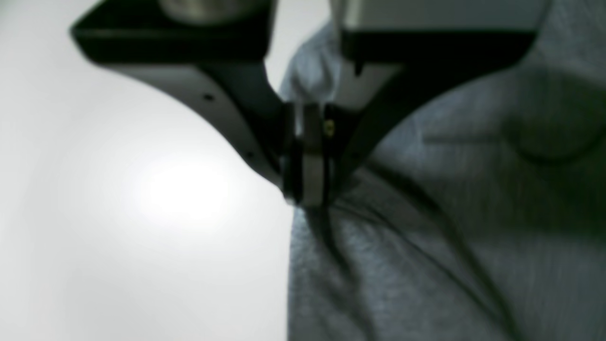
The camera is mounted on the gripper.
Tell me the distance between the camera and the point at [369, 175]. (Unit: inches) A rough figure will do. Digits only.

7

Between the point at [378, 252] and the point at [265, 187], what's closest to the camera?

point at [378, 252]

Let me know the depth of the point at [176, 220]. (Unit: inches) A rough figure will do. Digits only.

8

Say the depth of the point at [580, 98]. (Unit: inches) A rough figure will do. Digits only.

6

